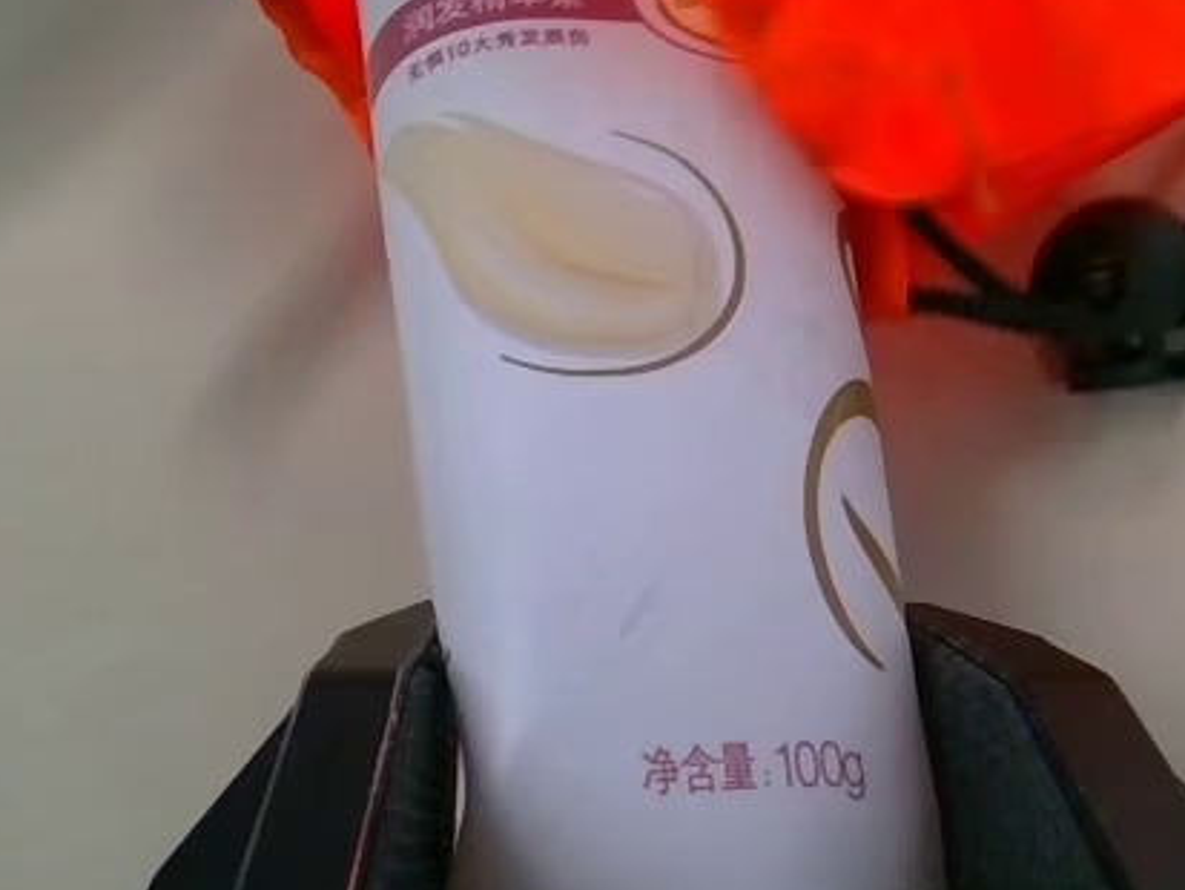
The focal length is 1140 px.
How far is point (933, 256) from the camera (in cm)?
11.7
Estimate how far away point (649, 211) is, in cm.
9.4
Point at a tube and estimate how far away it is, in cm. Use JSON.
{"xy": [632, 610], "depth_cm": 8.1}
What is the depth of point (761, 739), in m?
0.077
